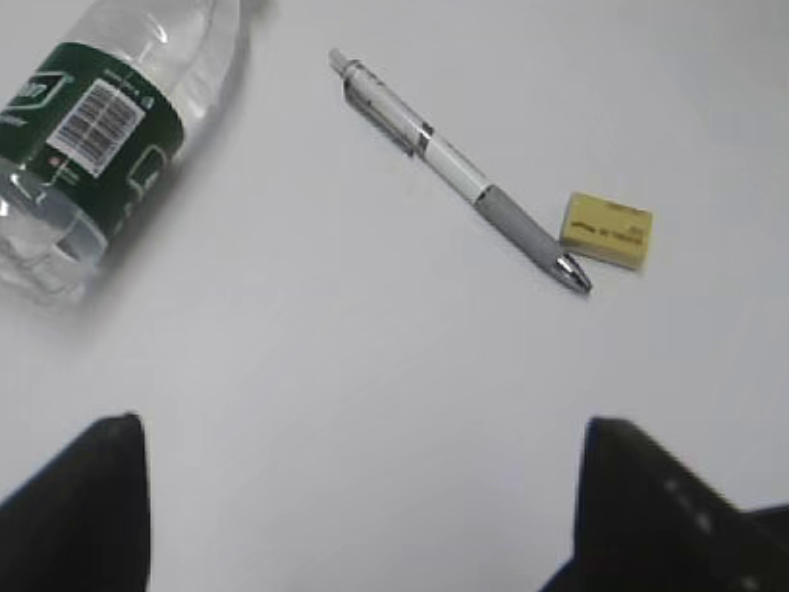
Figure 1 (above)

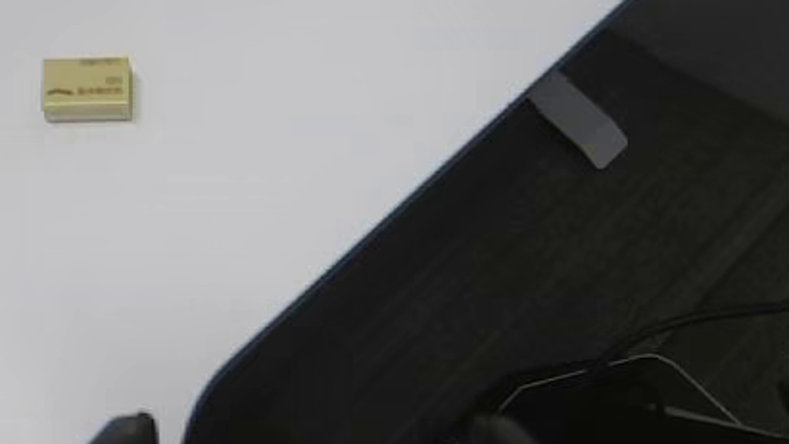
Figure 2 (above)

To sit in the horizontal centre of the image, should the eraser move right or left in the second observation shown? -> Right
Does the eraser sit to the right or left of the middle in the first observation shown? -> Right
